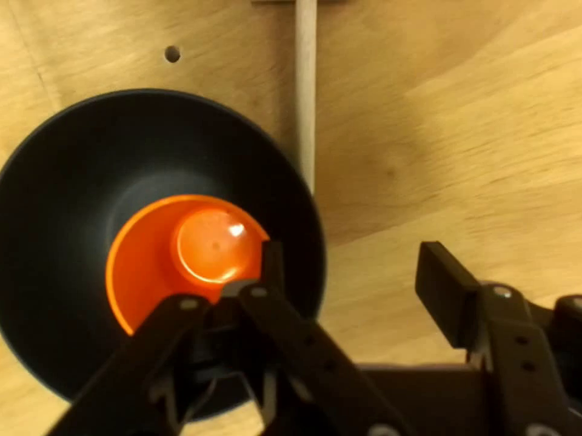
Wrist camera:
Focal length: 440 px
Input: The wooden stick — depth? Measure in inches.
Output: 10.0
